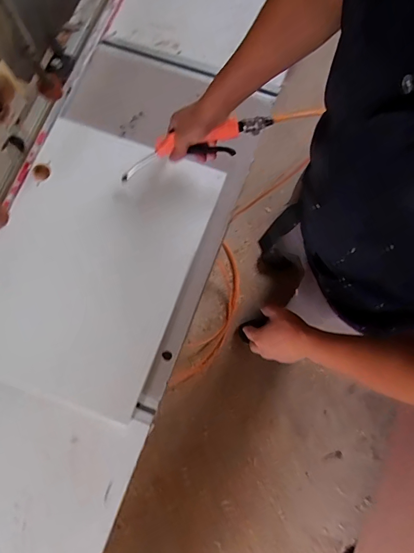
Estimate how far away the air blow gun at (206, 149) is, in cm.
67.9
